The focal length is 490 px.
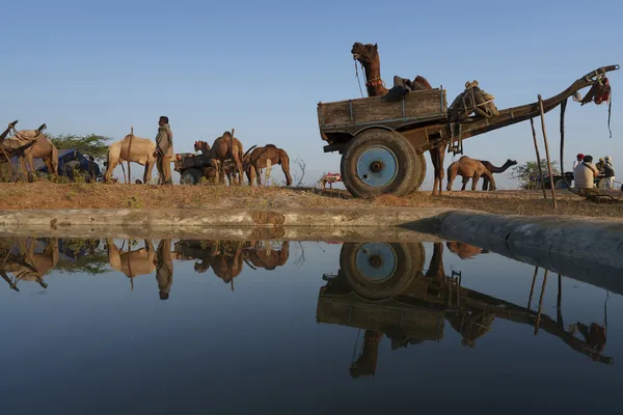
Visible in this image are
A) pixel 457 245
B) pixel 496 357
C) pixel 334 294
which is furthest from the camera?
pixel 457 245

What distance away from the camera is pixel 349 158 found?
11047mm

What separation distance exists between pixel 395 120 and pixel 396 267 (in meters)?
6.73

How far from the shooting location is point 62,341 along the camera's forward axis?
2.36 meters

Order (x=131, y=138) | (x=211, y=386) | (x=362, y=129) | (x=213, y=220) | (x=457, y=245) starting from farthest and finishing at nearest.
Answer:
(x=131, y=138), (x=362, y=129), (x=213, y=220), (x=457, y=245), (x=211, y=386)

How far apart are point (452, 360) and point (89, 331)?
5.87 feet

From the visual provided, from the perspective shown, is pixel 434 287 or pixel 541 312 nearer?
pixel 541 312

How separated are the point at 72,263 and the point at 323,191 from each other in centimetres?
844

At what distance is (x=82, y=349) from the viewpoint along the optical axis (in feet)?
7.34

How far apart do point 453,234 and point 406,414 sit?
21.3ft

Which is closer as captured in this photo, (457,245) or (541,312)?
(541,312)

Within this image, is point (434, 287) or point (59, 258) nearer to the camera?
point (434, 287)

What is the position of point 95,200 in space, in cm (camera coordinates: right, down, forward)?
(-494, -15, 1127)

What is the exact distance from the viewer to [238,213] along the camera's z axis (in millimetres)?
9250

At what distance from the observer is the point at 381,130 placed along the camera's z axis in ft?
35.7

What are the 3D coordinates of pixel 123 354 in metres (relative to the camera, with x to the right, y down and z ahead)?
(-0.82, 0.64, 2.15)

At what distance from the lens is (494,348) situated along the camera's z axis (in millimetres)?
2232

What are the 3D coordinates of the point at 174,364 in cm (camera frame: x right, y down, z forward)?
(-55, 64, 201)

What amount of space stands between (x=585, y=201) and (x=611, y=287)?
29.4 ft

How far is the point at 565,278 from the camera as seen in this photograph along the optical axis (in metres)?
3.91

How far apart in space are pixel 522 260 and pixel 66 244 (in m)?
5.54

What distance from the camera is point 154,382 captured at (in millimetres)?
1821

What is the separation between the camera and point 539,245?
5441 millimetres
